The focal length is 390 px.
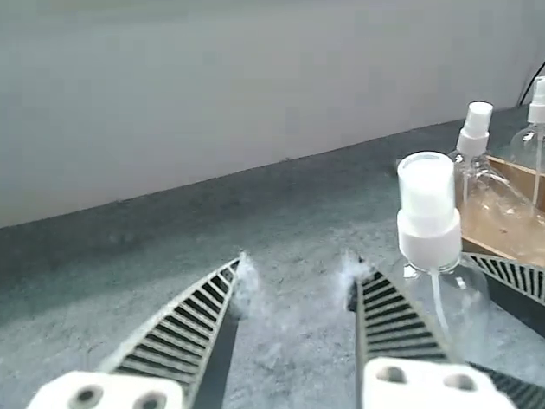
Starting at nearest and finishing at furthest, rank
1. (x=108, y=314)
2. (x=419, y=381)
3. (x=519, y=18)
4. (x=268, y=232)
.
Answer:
(x=419, y=381) → (x=108, y=314) → (x=268, y=232) → (x=519, y=18)

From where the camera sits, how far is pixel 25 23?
371 millimetres

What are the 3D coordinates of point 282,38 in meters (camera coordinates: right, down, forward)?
(0.012, -0.198, 0.466)

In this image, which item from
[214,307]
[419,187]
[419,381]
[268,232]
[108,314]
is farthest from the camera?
[268,232]

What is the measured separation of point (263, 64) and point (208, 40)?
73 mm

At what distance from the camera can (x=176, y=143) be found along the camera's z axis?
490mm

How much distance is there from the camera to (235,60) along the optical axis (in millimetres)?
461

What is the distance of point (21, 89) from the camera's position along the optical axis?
0.399m

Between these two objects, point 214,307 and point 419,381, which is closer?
point 419,381

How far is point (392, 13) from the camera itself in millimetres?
498

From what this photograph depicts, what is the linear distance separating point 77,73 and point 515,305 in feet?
1.415

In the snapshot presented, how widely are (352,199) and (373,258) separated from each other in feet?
0.340

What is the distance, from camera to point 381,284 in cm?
11.5

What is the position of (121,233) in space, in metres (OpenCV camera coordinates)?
(-0.173, 0.033, 0.449)

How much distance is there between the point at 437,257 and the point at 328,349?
0.594ft

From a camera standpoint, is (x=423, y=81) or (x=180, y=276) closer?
(x=180, y=276)

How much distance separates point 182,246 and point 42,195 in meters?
0.189

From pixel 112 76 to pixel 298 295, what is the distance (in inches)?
11.93

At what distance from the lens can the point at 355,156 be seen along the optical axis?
1.839 ft

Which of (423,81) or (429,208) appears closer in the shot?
(429,208)

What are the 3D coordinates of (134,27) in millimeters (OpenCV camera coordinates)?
(-144, -184, 407)

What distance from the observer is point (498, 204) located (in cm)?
44.6

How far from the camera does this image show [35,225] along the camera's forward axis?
471 millimetres
